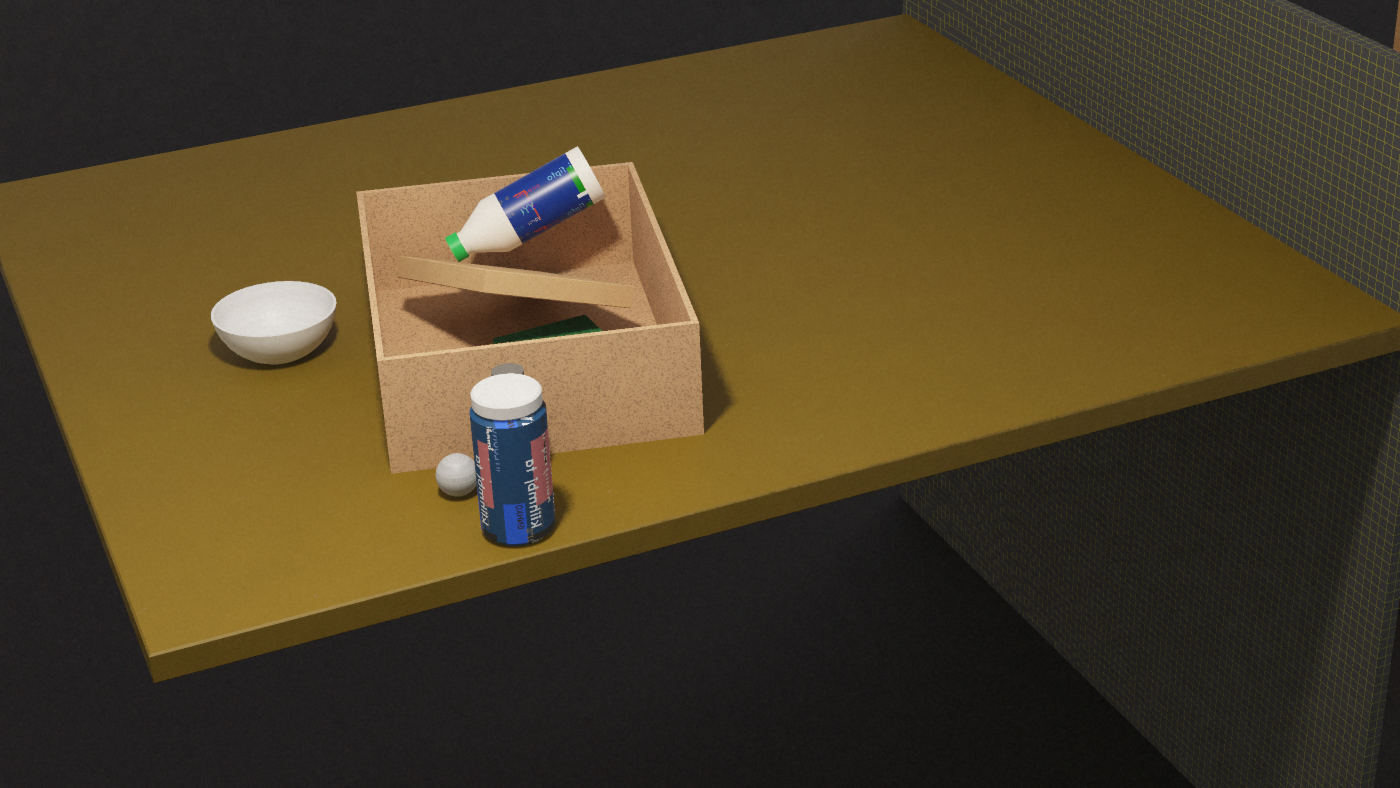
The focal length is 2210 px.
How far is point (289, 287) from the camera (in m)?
2.343
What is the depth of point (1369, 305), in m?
2.308
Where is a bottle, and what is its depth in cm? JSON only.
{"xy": [528, 207], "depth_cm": 231.6}
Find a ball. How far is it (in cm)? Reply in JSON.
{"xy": [456, 474], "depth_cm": 201.7}
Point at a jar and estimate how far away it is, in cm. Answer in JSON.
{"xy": [512, 459], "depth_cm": 191.4}
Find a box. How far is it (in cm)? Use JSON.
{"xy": [515, 282], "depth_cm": 216.5}
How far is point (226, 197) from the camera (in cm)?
267.5
